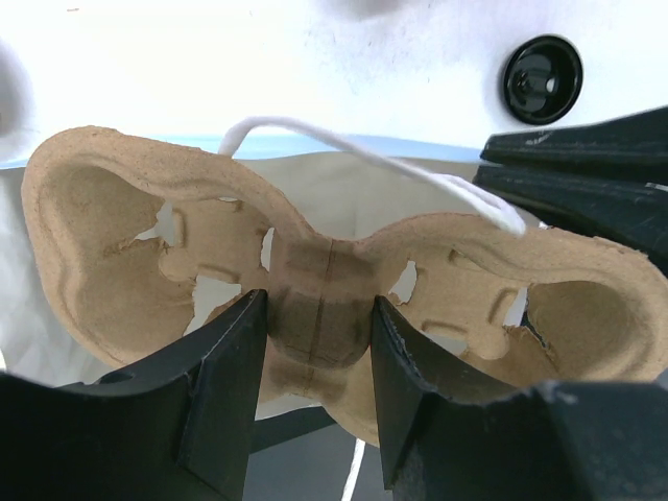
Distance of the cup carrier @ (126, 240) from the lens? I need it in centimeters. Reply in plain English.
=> The cup carrier @ (126, 240) is at a depth of 16.5 centimeters.
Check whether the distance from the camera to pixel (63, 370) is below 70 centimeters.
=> Yes
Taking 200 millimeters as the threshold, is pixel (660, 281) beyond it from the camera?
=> No
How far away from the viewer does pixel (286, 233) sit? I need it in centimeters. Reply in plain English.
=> Measured from the camera, pixel (286, 233) is 12.8 centimeters away.
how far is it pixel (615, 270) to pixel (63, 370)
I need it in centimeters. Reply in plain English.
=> As the crow flies, pixel (615, 270) to pixel (63, 370) is 48.2 centimeters.
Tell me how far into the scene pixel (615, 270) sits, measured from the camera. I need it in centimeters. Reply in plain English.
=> Pixel (615, 270) is at a depth of 11.6 centimeters.
